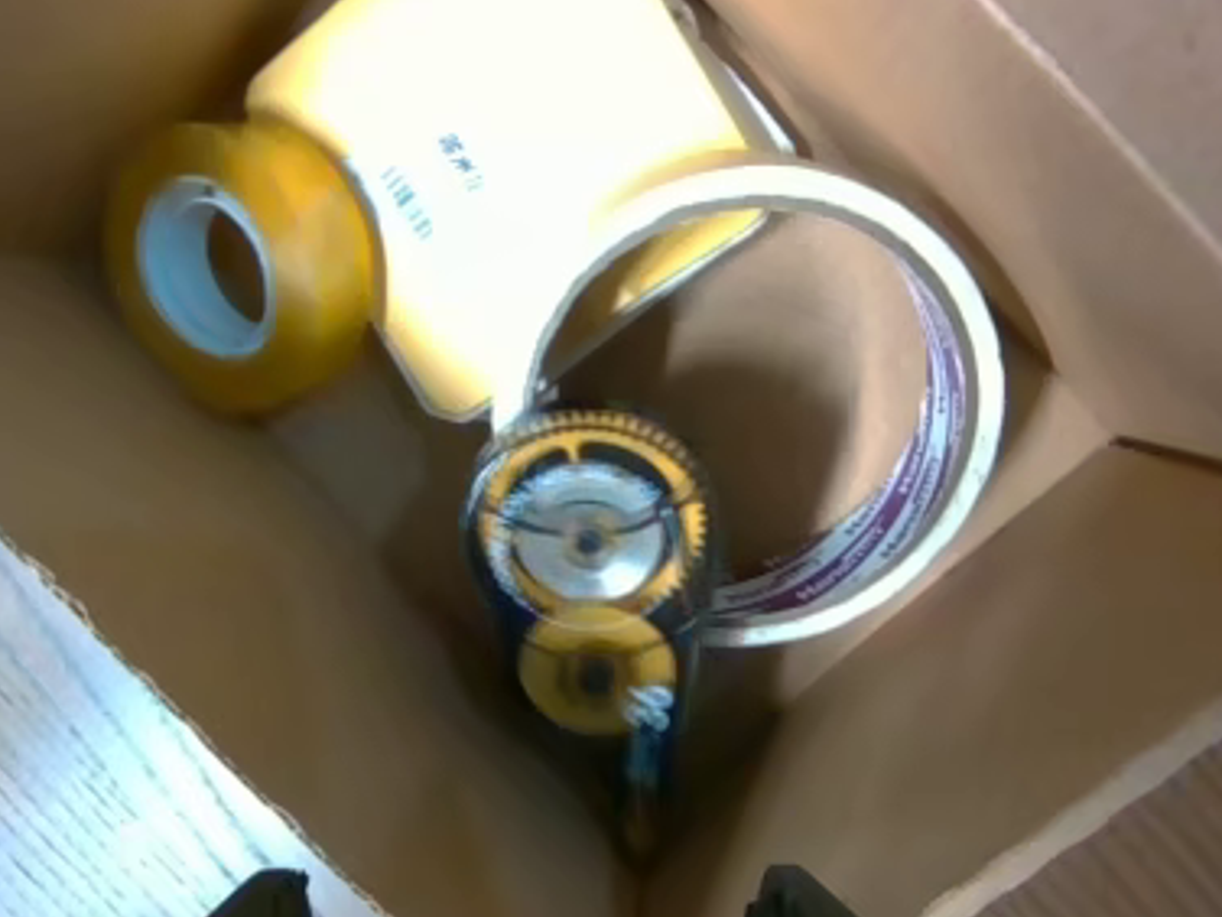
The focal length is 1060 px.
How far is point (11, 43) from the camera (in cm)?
16.3
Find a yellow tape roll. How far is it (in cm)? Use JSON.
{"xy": [251, 177], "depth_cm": 19.9}
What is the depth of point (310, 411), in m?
0.236
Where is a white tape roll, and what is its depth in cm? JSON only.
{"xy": [866, 557], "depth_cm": 20.3}
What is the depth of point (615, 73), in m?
0.188
